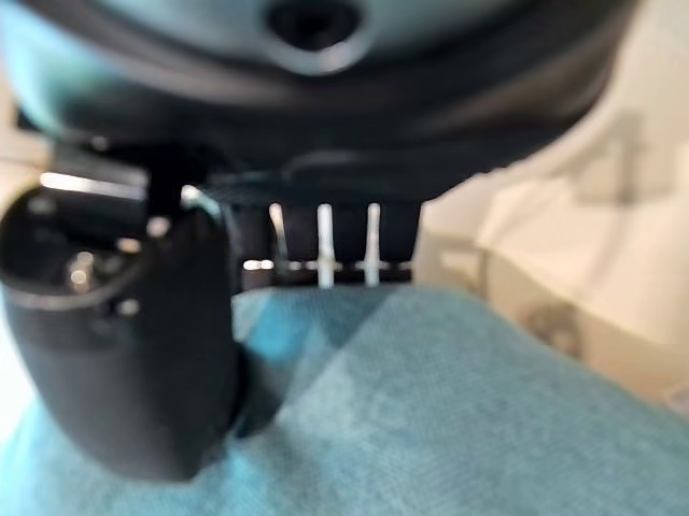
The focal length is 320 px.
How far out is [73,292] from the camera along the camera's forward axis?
53 mm

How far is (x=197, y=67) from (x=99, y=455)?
0.082 metres

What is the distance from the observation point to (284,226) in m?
0.115

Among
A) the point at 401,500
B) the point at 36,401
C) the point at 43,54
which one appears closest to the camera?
the point at 43,54

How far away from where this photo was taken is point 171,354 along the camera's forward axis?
6.5 centimetres

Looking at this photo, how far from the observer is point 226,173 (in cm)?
6.8

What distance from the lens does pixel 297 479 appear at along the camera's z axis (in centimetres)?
7.9

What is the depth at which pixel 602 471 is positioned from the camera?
7.7cm

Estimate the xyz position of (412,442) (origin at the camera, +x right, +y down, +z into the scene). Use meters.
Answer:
(0.017, 0.043, 0.081)

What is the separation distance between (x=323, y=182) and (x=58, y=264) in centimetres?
5.2

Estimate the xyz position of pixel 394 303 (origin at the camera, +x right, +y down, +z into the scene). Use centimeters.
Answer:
(1.6, 1.1, 10.0)

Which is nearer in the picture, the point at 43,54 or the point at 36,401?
the point at 43,54

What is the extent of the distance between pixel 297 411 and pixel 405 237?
0.064m

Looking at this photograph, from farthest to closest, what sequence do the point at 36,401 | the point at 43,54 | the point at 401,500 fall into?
the point at 36,401 > the point at 401,500 > the point at 43,54

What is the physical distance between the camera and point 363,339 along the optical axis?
0.094 m

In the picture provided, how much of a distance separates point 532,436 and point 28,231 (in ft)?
0.381

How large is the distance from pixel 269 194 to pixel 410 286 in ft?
0.171

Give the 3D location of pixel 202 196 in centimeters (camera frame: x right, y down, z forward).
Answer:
(-3.4, -1.8, 7.8)

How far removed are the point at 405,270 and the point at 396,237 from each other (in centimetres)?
1.3

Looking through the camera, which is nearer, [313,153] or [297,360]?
[313,153]

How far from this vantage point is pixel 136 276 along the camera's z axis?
5.5 cm

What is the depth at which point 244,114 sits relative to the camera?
5.1cm
